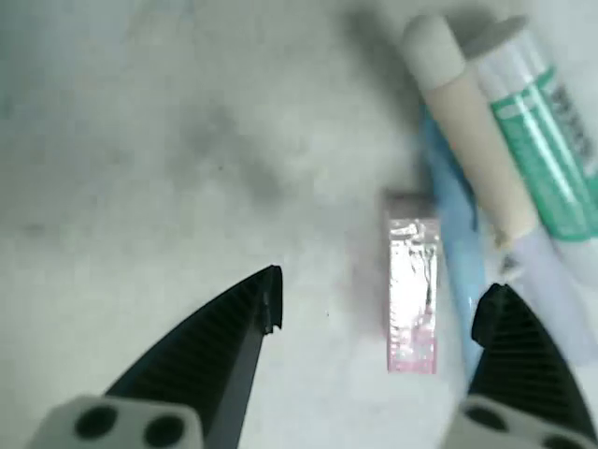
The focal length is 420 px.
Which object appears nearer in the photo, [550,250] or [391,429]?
[550,250]

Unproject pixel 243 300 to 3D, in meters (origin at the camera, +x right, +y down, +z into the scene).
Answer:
(-0.018, 0.021, 0.119)

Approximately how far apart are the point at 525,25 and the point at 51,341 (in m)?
0.221

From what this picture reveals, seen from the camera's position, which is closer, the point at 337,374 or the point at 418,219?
the point at 418,219

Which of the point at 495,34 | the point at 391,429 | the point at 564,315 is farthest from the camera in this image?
the point at 391,429

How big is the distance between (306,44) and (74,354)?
16.9 cm

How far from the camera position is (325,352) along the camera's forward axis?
0.185 metres

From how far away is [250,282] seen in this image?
0.413 feet

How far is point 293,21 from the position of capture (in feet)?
0.429

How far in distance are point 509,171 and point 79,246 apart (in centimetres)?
16.2

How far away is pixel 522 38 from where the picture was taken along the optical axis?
4.76 inches

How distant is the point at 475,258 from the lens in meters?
0.156

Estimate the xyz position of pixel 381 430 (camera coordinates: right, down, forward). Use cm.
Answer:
(3.5, 9.8, 20.2)

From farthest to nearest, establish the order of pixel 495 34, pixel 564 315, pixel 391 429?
pixel 391 429, pixel 564 315, pixel 495 34

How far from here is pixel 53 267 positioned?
17.4 cm

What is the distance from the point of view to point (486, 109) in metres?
0.129

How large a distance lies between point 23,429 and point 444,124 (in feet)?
0.815

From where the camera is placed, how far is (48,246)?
170 millimetres

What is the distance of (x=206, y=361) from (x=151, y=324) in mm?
100

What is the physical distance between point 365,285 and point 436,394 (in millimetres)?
66

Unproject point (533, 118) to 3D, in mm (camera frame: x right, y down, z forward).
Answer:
(69, -33, 130)

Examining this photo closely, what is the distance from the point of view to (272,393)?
0.197 metres
